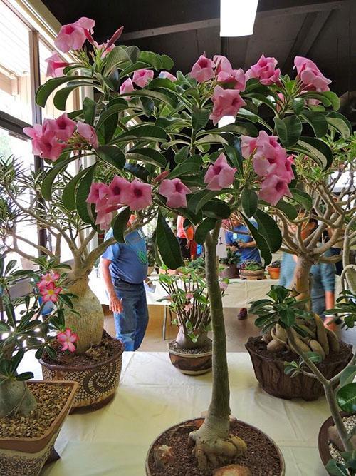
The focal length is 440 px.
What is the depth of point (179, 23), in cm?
408.4
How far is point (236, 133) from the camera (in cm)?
127.6
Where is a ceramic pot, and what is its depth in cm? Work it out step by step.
Location: (89, 380)
Edges: (43, 378), (118, 381)
Apparent size = √((118 - 43)² + (381 - 378)²) = 75 px
True size ≈ 31.5 cm
Depth = focal length · true size / apparent size = 440 · 31.5 / 75 = 184.8 cm
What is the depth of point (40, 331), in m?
1.562
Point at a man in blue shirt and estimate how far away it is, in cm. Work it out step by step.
Location: (127, 286)
Edges: (126, 236), (132, 349)
Apparent size = √((132 - 126)² + (349 - 236)²) = 113 px
True size ≈ 91.8 cm
Depth = focal length · true size / apparent size = 440 · 91.8 / 113 = 357.5 cm
